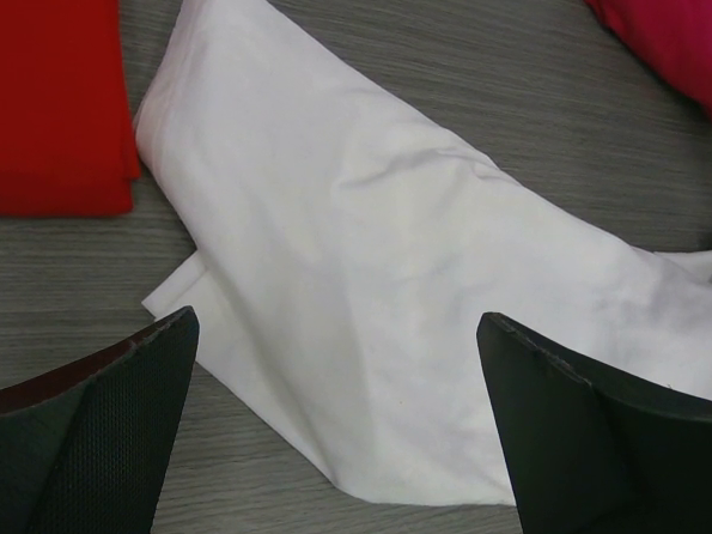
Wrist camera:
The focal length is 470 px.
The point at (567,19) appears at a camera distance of 0.401 meters.
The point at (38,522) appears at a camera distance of 0.072 meters.
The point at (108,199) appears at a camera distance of 0.209 meters.
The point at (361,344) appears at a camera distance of 0.241 meters.
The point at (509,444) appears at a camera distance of 0.126 meters.
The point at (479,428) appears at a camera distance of 0.263 meters.
